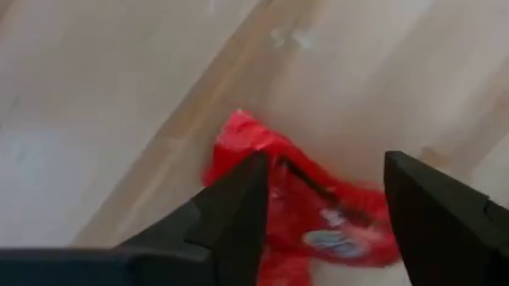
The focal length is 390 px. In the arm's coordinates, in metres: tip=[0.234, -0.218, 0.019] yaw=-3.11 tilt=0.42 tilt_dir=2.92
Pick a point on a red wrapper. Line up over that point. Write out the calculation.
Red wrapper: at (307, 210)
Where the gripper would land: (295, 128)
Offset right in the picture ≈ -0.003 m
Offset up in the picture ≈ -0.021 m
Picture right, in the arm's axes = (cos(yaw), sin(yaw)) = (cos(-3.11), sin(-3.11)) = (-1.000, -0.032)
Picture up, in the arm's axes = (-sin(yaw), cos(yaw)) = (0.032, -1.000)
Move = offset right × picture right + offset up × picture up = -0.003 × (-1.000, -0.032) + (-0.021) × (0.032, -1.000) = (0.002, 0.021) m
Goal = tip + move = (0.234, -0.218) + (0.002, 0.021) = (0.236, -0.197) m
Length of the move = √(0.002² + 0.021²) = 0.021 m
Lined up to begin with (within 0.02 m)? 0.021 ≥ 0.02, so no
